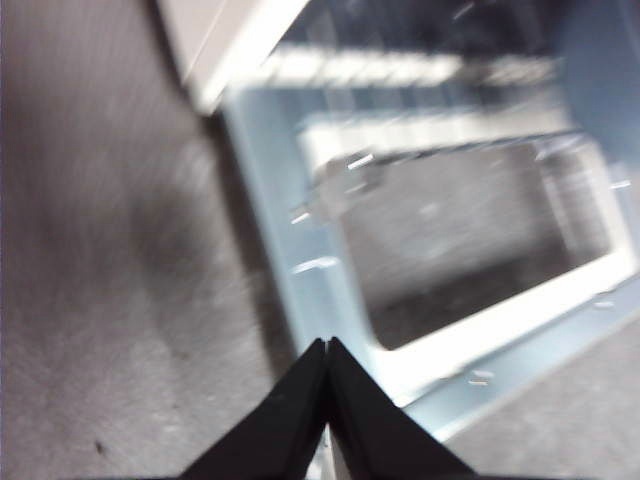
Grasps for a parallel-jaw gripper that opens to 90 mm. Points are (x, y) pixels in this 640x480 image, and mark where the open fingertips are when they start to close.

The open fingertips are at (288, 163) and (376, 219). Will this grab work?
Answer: Yes

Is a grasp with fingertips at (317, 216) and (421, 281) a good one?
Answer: No

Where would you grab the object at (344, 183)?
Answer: [[308, 164], [364, 206]]

